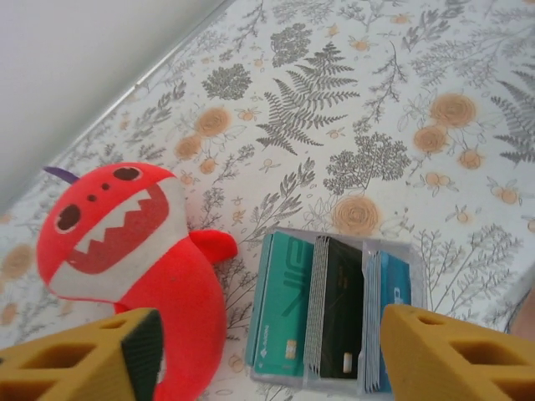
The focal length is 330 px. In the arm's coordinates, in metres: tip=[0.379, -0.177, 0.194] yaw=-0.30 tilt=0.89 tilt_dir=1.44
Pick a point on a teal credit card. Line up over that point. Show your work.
Teal credit card: pixel (285, 302)
Going straight down, the gripper lands at: (313, 338)
Error right in the image ≈ -0.018 m
Error up in the image ≈ 0.023 m
Image right, in the arm's axes = (cos(yaw), sin(yaw)) = (cos(-0.30), sin(-0.30)) = (0.955, -0.296)
Image up, in the arm's axes = (-sin(yaw), cos(yaw)) = (0.296, 0.955)
Move = error right × image right + error up × image up = -0.018 × (0.955, -0.296) + 0.023 × (0.296, 0.955) = (-0.010, 0.027) m
Goal = tip + move = (0.379, -0.177) + (-0.010, 0.027) = (0.369, -0.150) m
Length of the move = √((-0.010)² + 0.027²) = 0.029 m
Lined up before moving (within 0.02 m)? 0.029 ≥ 0.02, so no
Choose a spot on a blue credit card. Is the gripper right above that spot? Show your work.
Blue credit card: pixel (394, 269)
Going straight down, the gripper lands at: (313, 338)
Error right in the image ≈ 0.060 m
Error up in the image ≈ 0.046 m
Image right, in the arm's axes = (cos(yaw), sin(yaw)) = (cos(-0.30), sin(-0.30)) = (0.955, -0.296)
Image up, in the arm's axes = (-sin(yaw), cos(yaw)) = (0.296, 0.955)
Move = error right × image right + error up × image up = 0.060 × (0.955, -0.296) + 0.046 × (0.296, 0.955) = (0.071, 0.026) m
Goal = tip + move = (0.379, -0.177) + (0.071, 0.026) = (0.450, -0.151) m
Length of the move = √(0.071² + 0.026²) = 0.076 m
Lined up (within 0.02 m)? 0.076 ≥ 0.02, so no
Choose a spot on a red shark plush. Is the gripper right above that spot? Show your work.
Red shark plush: pixel (115, 244)
Going straight down, the gripper lands at: (313, 338)
Error right in the image ≈ -0.136 m
Error up in the image ≈ 0.065 m
Image right, in the arm's axes = (cos(yaw), sin(yaw)) = (cos(-0.30), sin(-0.30)) = (0.955, -0.296)
Image up, in the arm's axes = (-sin(yaw), cos(yaw)) = (0.296, 0.955)
Move = error right × image right + error up × image up = -0.136 × (0.955, -0.296) + 0.065 × (0.296, 0.955) = (-0.111, 0.102) m
Goal = tip + move = (0.379, -0.177) + (-0.111, 0.102) = (0.268, -0.075) m
Length of the move = √((-0.111)² + 0.102²) = 0.151 m
Lined up (within 0.02 m)? 0.151 ≥ 0.02, so no
